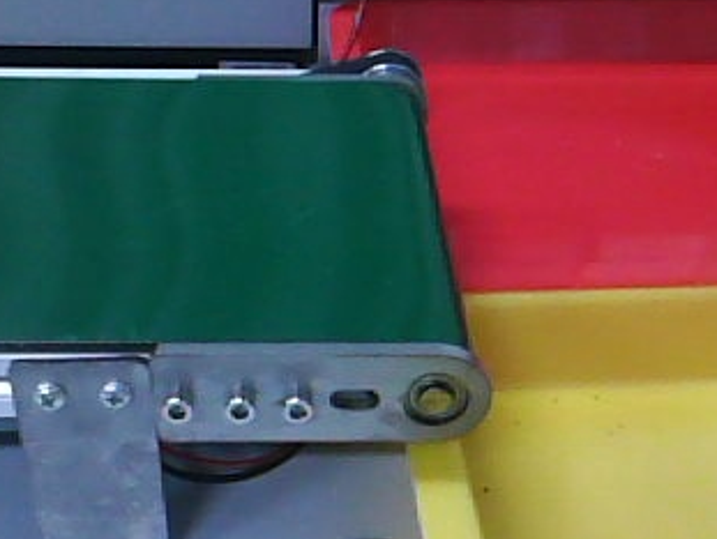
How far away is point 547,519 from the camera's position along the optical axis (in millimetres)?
315

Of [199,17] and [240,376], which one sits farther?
[199,17]

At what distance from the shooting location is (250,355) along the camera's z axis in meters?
0.266

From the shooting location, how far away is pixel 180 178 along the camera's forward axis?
33.4 centimetres

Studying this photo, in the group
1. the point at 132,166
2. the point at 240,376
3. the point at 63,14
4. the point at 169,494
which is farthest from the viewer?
the point at 63,14

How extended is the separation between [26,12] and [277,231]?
0.984ft

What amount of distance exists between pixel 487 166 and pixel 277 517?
0.719ft

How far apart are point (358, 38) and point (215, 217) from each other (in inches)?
9.04

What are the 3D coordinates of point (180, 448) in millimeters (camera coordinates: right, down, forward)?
(-50, 51, 318)

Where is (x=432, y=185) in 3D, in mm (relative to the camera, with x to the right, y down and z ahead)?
(22, -25, 341)

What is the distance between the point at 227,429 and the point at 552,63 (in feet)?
1.165

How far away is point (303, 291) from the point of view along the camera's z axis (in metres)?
0.287

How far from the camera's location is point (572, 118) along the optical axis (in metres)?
0.527

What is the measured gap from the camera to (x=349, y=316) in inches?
10.98

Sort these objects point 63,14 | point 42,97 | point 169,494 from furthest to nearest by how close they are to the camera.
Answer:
point 63,14
point 42,97
point 169,494

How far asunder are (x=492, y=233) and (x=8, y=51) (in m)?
0.273

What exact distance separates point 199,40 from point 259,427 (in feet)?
1.112

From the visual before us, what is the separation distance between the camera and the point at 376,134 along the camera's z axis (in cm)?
36.2

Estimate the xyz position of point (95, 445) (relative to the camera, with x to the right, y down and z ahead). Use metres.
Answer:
(-0.065, 0.043, 0.276)

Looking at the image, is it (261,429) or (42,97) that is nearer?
(261,429)

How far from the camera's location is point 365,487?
0.326 metres

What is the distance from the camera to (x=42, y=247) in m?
0.301

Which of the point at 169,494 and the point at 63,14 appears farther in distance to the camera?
the point at 63,14
